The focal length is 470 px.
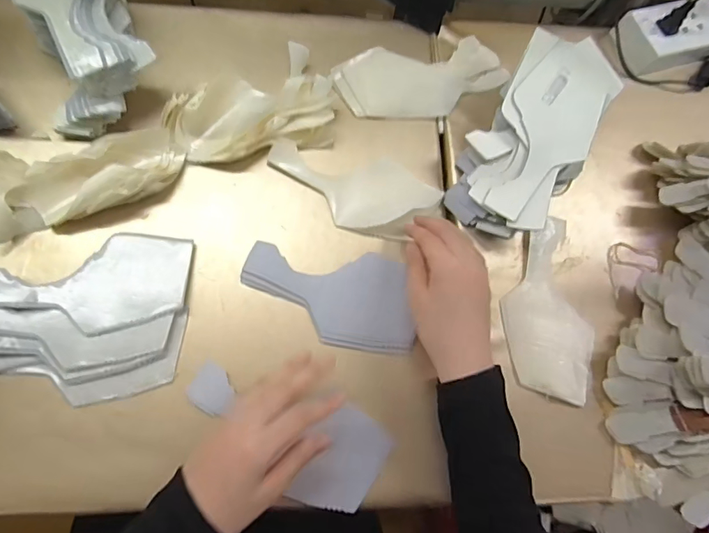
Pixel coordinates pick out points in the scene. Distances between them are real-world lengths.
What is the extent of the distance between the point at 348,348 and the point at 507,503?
0.584 feet

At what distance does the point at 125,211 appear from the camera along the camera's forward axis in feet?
1.492

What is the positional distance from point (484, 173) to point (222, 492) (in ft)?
1.192

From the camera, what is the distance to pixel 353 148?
1.670 ft

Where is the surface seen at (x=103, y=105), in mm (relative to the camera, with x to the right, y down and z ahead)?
(-246, -157, 440)

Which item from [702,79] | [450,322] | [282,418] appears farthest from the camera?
[702,79]

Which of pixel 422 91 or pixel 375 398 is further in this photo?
pixel 422 91

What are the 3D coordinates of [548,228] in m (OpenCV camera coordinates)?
(0.202, -0.041, 0.504)

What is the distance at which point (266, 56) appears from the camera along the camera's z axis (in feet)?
1.717

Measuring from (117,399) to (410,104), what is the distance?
0.420 m

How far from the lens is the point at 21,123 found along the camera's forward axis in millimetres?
463

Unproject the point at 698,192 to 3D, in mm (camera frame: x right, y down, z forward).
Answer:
(345, -75, 489)

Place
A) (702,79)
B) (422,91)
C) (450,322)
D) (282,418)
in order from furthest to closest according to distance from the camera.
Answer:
(702,79), (422,91), (450,322), (282,418)

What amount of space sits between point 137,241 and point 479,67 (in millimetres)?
421

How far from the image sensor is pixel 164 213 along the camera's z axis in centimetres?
46.3

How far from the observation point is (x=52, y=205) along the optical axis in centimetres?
43.5

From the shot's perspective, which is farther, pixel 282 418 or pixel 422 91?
pixel 422 91

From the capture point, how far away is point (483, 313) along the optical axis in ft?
1.367

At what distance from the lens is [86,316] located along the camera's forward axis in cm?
41.5

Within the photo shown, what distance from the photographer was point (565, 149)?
48.0 centimetres

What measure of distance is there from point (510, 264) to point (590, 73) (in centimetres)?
21.0

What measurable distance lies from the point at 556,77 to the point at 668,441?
1.176 feet

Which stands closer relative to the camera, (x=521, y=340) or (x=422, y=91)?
(x=521, y=340)
